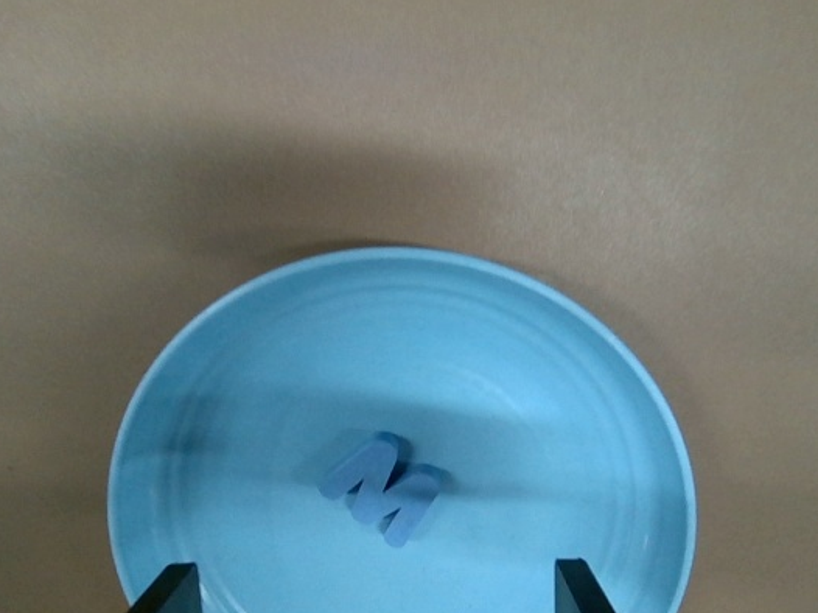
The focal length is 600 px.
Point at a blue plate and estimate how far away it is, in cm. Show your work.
Position in the image: (227, 378)
Edges: (109, 484), (692, 484)
Apparent size = 692 - 109 = 583 px
Physical size ≈ 19.1 cm
Depth = focal length · physical size / apparent size = 600 · 19.1 / 583 = 19.7 cm
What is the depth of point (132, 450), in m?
0.199
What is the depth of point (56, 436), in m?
0.224
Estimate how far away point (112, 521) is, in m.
0.202
